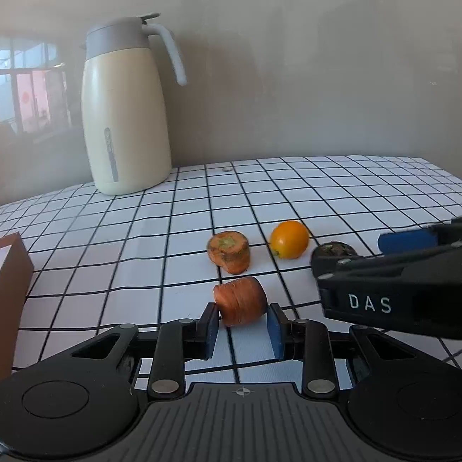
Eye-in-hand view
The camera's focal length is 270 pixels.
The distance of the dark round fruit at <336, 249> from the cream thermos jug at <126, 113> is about 317 mm.
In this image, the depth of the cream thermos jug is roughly 309 mm.
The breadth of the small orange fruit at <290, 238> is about 35 mm.
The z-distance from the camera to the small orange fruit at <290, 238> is 217 mm.
